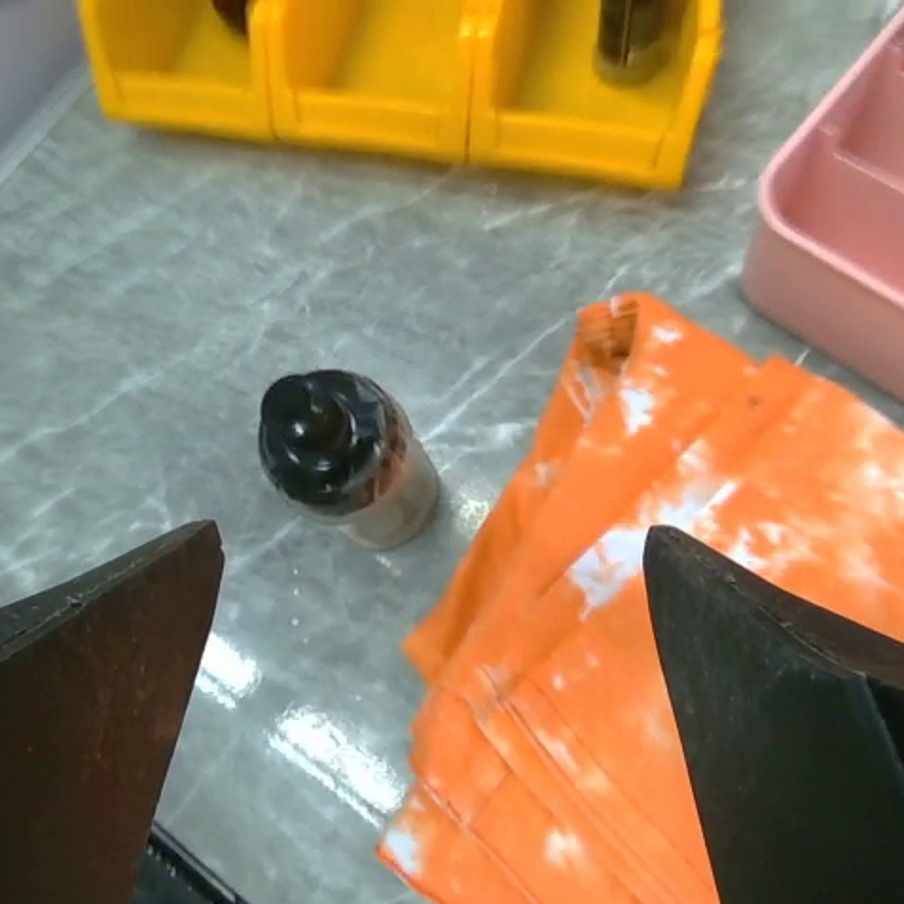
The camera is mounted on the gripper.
Query: how much further forward from the fingertips to the dark bottle at x=340, y=450
Use inches. Roughly is fine. Leave out the unit.
Result: 4
Query: does the orange cloth at x=550, y=800 fall within 4 inches of gripper tips
Result: Nope
Query: If the jaws kept going straight ahead, would they pass within 2 inches of the dark bottle at x=340, y=450?
Result: Nope
